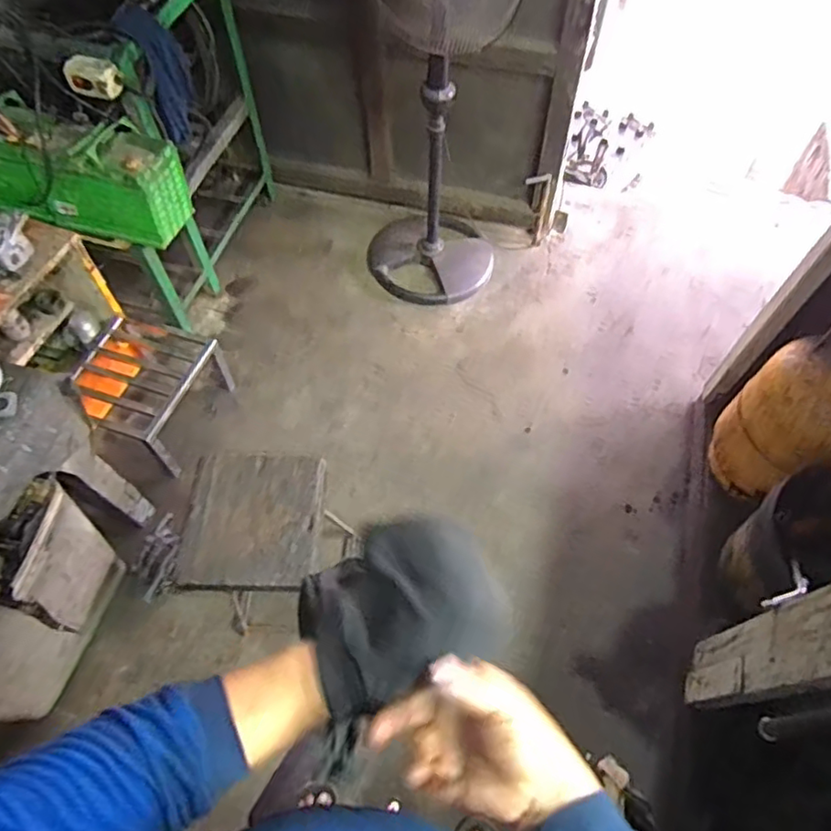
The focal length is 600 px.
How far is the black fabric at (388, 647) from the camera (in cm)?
45.6
